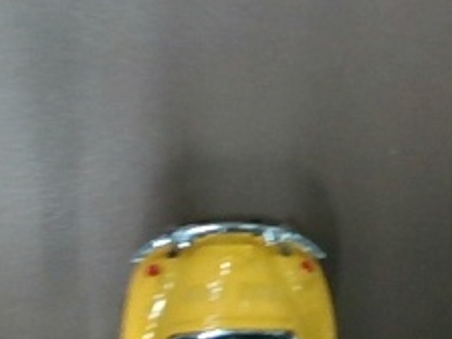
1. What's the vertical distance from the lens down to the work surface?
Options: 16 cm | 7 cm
16 cm
